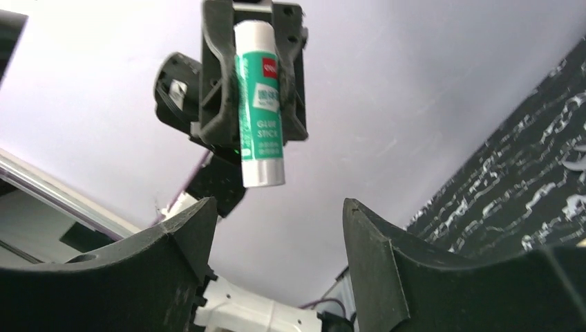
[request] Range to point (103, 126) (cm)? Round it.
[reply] Somewhere near 69 cm.
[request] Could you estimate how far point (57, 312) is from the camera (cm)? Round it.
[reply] Point (57, 312) sits about 5 cm away.
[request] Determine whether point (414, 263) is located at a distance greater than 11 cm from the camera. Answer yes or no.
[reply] no
